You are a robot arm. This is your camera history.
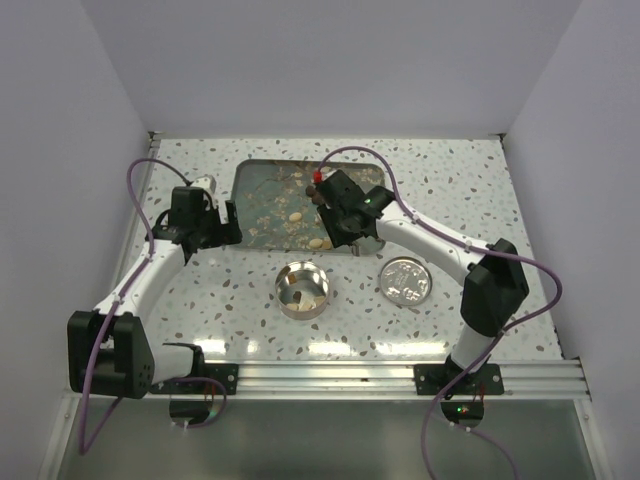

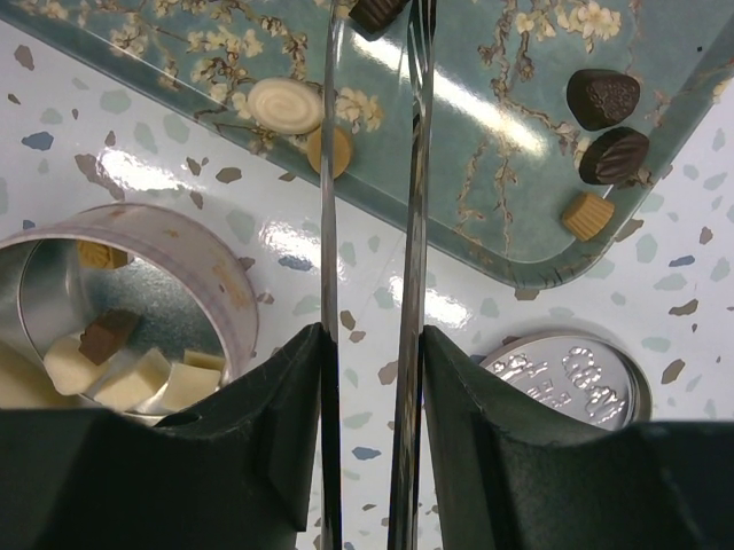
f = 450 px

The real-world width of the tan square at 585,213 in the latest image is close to 0.02 metres.
